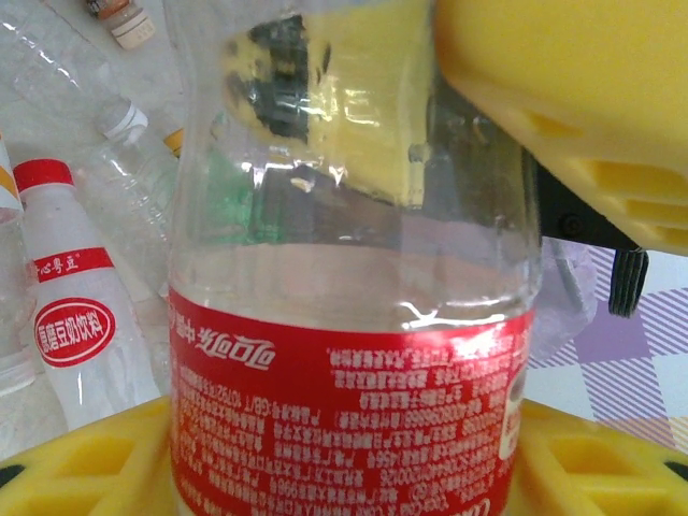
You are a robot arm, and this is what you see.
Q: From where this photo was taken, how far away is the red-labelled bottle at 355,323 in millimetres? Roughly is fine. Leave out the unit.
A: 47
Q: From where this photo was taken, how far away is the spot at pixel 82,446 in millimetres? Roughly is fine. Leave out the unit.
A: 69
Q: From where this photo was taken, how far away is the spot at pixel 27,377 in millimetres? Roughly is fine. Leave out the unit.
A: 207
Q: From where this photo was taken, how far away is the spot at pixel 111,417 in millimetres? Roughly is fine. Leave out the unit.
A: 77
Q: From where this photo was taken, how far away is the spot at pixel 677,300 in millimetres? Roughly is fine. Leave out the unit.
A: 521
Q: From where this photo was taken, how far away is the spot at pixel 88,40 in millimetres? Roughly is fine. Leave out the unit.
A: 331
